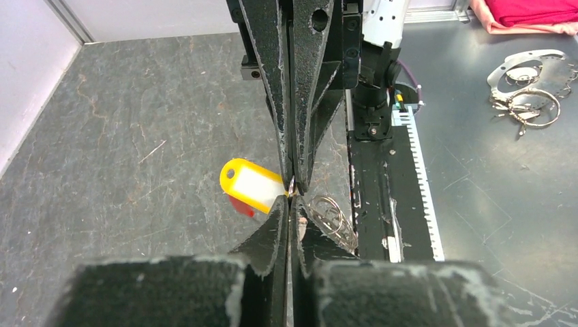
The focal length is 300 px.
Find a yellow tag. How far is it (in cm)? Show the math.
Location: (251, 183)
Edge pixels: (244, 202), (261, 167)
Size in the image = sqrt((261 - 244)**2 + (202 - 167)**2) = 39 px
True size ~ 2.1 cm
Depth = focal length * true size / size in the image = 300 * 2.1 / 39 = 16.2 cm
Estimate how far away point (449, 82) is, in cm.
61.4
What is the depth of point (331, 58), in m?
0.170
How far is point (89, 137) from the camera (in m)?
0.629
